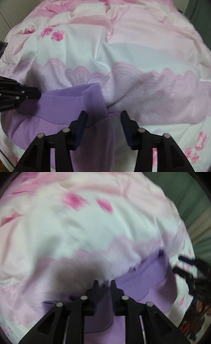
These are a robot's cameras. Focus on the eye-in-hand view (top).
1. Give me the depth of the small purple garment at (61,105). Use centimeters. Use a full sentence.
Relative to the camera, the small purple garment at (61,105) sits at a depth of 15.4 centimeters.
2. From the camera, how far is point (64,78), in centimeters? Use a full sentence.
Point (64,78) is at a depth of 16.1 centimeters.
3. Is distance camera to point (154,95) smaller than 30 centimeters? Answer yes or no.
yes
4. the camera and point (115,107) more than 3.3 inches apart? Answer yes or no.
yes
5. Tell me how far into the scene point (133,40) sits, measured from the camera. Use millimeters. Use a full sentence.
In this image, the depth of point (133,40) is roughly 176 millimeters.
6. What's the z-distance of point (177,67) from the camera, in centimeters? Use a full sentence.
The depth of point (177,67) is 11.8 centimeters.
